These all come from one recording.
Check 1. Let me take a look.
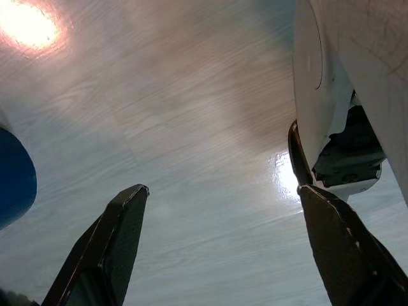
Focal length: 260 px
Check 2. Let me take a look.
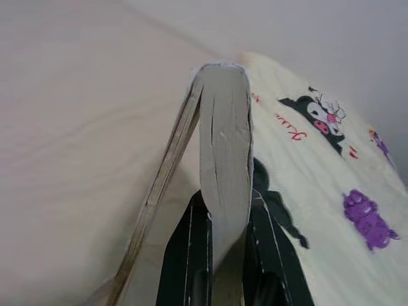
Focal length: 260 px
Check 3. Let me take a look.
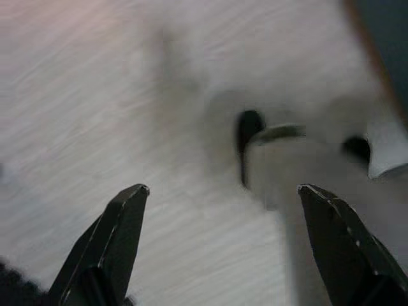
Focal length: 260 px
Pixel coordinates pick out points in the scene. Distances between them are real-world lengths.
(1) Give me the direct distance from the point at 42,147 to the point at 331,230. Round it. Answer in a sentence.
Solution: Between the point at 42,147 and the point at 331,230, the distance is 72 cm.
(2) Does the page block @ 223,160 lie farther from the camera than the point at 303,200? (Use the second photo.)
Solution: No.
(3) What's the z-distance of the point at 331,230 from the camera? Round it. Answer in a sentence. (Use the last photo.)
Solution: Measured from the camera, the point at 331,230 is 9 cm away.
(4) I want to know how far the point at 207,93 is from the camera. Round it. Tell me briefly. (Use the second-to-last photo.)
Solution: The point at 207,93 is at a depth of 9 cm.
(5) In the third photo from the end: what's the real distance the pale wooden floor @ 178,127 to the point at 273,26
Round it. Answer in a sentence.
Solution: The point at 273,26 lies at a distance from the pale wooden floor @ 178,127 of about 25 cm.
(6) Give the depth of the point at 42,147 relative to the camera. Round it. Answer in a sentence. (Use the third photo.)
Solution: In camera coordinates, the point at 42,147 has a depth of 65 cm.
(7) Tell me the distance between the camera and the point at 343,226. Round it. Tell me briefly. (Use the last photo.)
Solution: The point at 343,226 sits 8 cm from the camera.
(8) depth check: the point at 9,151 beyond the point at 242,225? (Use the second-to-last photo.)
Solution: Yes.
